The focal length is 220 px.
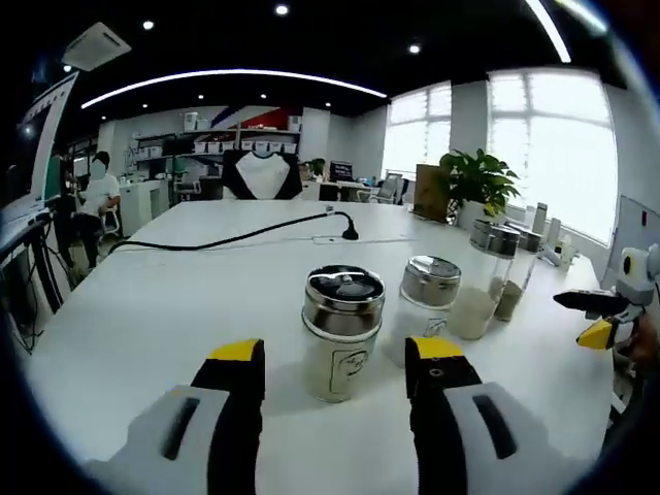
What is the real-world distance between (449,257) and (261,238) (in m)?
0.41

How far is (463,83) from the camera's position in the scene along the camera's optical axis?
1995 millimetres

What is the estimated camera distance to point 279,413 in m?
0.11

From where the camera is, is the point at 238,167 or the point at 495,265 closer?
the point at 495,265

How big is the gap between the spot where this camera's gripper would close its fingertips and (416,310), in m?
0.06

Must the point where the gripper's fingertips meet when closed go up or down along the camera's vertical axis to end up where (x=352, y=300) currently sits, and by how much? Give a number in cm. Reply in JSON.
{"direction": "up", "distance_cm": 2.4}

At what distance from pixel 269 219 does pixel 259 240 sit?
0.632ft

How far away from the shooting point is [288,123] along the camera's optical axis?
14.624 feet

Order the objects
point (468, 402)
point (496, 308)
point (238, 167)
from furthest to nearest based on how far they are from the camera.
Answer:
point (238, 167) → point (496, 308) → point (468, 402)

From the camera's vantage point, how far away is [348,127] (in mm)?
5126

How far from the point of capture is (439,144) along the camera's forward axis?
278.1 cm

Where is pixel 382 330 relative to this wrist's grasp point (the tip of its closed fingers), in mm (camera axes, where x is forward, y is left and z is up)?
(82, -48, -37)

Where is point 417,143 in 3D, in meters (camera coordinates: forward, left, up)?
(3.225, -1.360, 1.717)

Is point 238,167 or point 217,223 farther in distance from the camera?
point 238,167

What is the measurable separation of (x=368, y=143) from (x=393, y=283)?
4914 millimetres

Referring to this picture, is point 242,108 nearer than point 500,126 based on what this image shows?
No

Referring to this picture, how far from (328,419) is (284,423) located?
0.096 ft

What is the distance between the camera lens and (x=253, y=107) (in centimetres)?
414.9

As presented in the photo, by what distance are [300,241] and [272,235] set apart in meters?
0.07

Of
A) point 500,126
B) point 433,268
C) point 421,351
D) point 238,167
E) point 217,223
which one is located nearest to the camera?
point 421,351

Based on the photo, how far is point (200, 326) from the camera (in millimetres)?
169

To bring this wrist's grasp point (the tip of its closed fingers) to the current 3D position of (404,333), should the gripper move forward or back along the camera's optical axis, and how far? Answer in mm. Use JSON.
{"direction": "forward", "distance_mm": 24}

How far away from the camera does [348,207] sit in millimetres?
929

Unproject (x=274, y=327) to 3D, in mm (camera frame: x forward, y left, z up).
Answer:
(192, 60, -80)

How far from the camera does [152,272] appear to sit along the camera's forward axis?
232 mm

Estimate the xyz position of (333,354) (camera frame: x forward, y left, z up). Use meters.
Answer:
(0.106, 0.002, -0.059)

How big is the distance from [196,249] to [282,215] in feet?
1.21
